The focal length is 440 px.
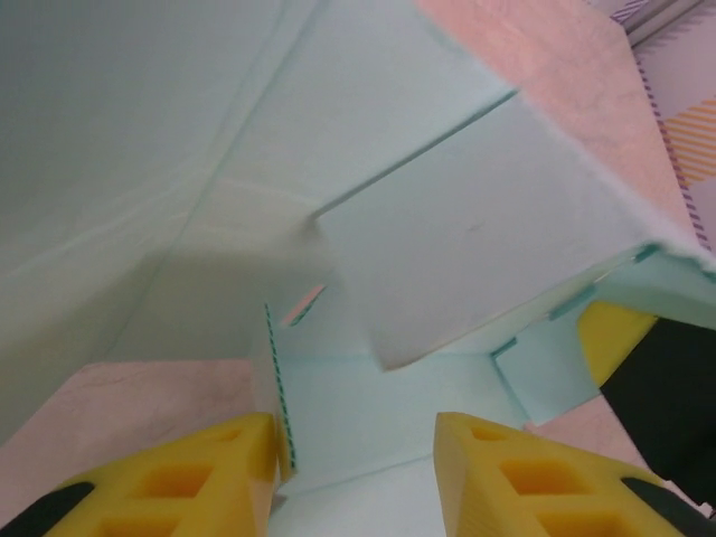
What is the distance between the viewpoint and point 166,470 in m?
0.071

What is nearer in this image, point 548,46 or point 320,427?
point 320,427

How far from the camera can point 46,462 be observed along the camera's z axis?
4.88 inches

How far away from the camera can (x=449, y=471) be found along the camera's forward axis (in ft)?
0.271

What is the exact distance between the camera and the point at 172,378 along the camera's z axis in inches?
5.82

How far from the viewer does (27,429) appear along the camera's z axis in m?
0.124

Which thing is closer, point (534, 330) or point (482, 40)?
point (534, 330)

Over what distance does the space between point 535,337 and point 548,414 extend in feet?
0.119

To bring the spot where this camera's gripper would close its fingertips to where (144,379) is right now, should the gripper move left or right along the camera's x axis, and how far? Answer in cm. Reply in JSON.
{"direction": "left", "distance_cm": 6.9}

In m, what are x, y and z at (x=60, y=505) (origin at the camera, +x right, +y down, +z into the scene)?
(-0.039, 0.032, 0.059)

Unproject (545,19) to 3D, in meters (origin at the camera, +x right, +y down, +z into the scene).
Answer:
(0.179, -0.231, 0.401)

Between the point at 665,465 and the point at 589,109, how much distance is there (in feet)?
1.112

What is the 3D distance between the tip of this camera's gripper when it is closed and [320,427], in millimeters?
76

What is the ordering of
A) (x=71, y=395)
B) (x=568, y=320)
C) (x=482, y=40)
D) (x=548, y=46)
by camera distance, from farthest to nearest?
1. (x=548, y=46)
2. (x=482, y=40)
3. (x=568, y=320)
4. (x=71, y=395)

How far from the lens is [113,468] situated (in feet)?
0.223

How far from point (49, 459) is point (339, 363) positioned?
0.099m

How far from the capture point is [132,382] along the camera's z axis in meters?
0.141

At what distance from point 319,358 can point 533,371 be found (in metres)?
0.107

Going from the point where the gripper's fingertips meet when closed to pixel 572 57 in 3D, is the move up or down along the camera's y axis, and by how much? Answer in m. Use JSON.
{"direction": "up", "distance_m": 0.234}

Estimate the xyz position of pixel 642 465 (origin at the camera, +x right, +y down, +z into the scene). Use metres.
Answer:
(0.185, 0.125, 0.276)

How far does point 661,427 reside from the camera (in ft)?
0.508

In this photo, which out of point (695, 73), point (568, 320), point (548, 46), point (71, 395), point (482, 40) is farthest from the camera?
point (695, 73)

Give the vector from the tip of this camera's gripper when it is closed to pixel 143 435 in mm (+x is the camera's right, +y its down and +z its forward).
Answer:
(-67, 18, 46)

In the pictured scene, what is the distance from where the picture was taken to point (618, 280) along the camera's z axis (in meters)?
0.183

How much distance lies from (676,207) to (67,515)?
53.1 centimetres

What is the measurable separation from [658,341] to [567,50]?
35.1 cm

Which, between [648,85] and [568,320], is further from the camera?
[648,85]
